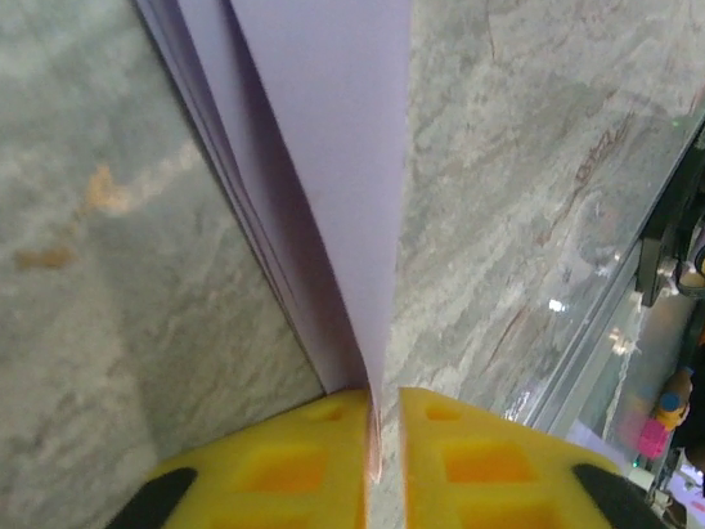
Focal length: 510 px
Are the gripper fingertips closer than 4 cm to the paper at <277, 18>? No
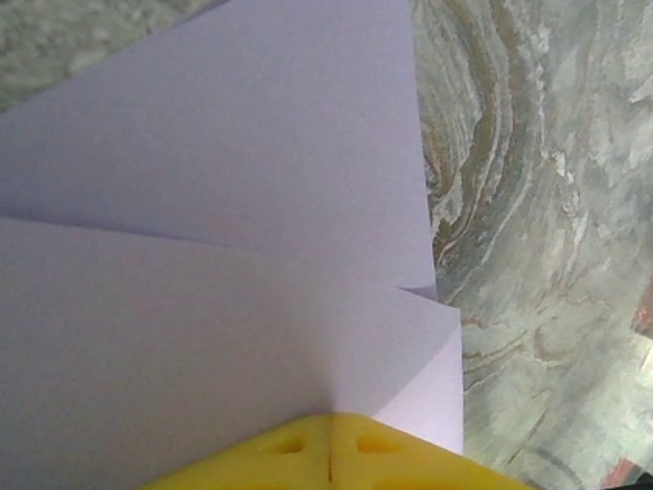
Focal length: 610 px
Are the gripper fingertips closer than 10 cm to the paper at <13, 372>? Yes
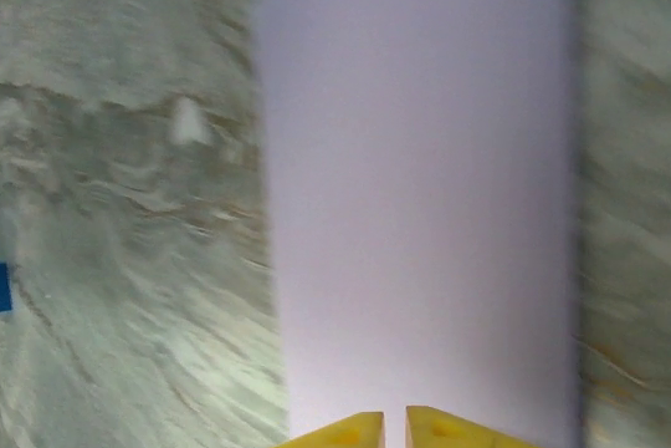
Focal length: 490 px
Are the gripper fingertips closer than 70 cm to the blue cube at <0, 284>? Yes
